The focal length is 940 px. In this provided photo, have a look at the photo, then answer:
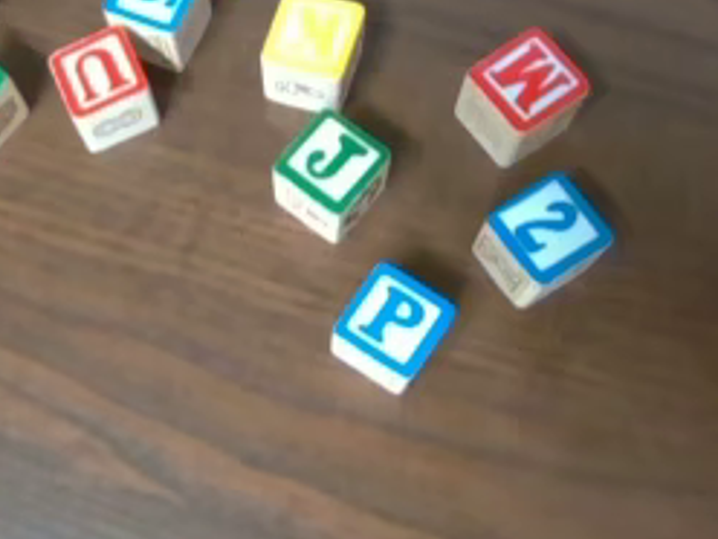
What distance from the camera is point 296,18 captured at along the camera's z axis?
0.349 meters

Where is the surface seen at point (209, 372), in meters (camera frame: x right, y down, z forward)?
(-0.055, 0.038, 0.341)

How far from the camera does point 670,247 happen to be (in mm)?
363

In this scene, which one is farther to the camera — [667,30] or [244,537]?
[667,30]

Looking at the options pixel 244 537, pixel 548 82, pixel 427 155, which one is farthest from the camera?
pixel 427 155

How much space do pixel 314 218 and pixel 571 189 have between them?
0.085 meters

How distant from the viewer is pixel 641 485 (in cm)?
33.8

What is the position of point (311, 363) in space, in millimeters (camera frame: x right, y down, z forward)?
(-18, 34, 344)

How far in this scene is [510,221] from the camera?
1.083ft

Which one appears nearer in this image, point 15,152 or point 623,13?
point 15,152

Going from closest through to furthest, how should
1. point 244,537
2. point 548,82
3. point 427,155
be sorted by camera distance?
point 244,537 < point 548,82 < point 427,155

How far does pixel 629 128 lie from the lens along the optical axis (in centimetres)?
37.6

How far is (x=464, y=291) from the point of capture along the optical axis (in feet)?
1.164

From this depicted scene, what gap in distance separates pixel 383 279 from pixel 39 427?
0.446 feet

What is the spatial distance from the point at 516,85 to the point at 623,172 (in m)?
0.056

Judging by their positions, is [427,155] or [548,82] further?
[427,155]

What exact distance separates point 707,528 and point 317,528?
0.416ft

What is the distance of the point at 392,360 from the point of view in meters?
0.314

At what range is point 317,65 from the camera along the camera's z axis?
1.132 ft

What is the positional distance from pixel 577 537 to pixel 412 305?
0.316 ft

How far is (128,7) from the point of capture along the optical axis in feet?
1.142

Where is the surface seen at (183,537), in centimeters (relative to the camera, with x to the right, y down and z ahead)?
(-6.1, 9.5, 32.3)

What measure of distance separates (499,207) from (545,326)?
46 mm
